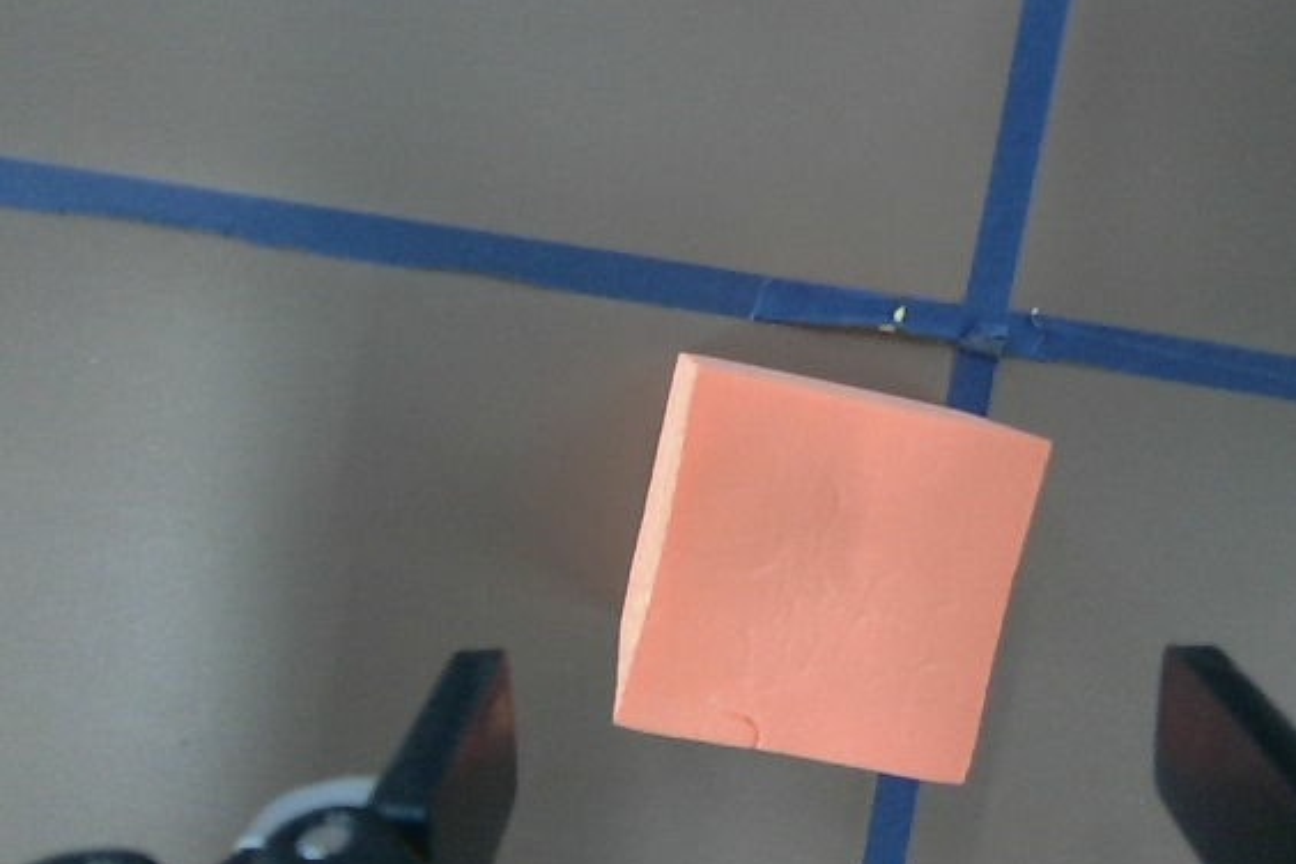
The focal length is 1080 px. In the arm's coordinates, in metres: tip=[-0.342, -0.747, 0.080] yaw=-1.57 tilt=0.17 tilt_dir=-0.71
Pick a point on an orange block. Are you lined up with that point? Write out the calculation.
Orange block: pixel (835, 531)
Going straight down, the gripper lands at: (815, 644)
Offset right in the image: about 0.003 m
Offset up in the image: about 0.018 m
Image right, in the arm's axes = (cos(yaw), sin(yaw)) = (cos(-1.57), sin(-1.57)) = (0.001, -1.000)
Image up, in the arm's axes = (-sin(yaw), cos(yaw)) = (1.000, 0.001)
Move = offset right * image right + offset up * image up = 0.003 * (0.001, -1.000) + 0.018 * (1.000, 0.001) = (0.018, -0.003) m
New position = tip + move = (-0.342, -0.747) + (0.018, -0.003) = (-0.324, -0.750) m
Length of the move = sqrt(0.018^2 + (-0.003)^2) = 0.018 m
Lined up (within 0.02 m)? 0.018 < 0.02, so yes
